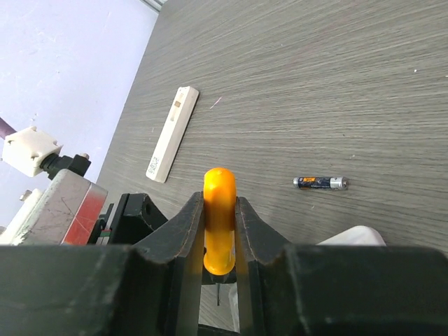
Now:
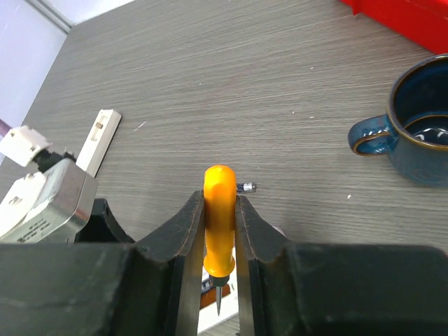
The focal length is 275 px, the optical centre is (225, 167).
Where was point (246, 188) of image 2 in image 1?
[333, 185]
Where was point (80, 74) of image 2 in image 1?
[167, 51]
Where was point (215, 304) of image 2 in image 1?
hidden
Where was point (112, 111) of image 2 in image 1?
[189, 88]
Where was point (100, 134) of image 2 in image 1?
[178, 114]
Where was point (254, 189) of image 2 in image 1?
[345, 186]
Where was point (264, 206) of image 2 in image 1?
[360, 211]
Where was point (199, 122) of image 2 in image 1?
[278, 94]
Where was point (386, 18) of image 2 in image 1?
out of view
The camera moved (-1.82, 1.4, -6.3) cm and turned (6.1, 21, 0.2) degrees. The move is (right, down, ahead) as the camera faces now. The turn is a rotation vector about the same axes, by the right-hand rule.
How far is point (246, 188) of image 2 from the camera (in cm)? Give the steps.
In image 1: (333, 185)
Lens distortion: small
With the camera's turn undone = (333, 185) rotated by (-6.1, -21, -0.2) degrees = (228, 213)
Parallax in y = 213 − 188 = 25 px
Pixels from centre = 213 − 167 = 46 px
Depth = (focal length × move down − pixels from centre × move ahead) ÷ parallax = (275 × 1.4 − 46 × (-6.3)) ÷ 25 = (385 − (-289.8)) ÷ 25 = 674.8 ÷ 25 = 27.0 cm
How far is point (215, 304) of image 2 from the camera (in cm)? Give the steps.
In image 1: hidden, so can't triangulate
Depth ≈ 23.1 cm
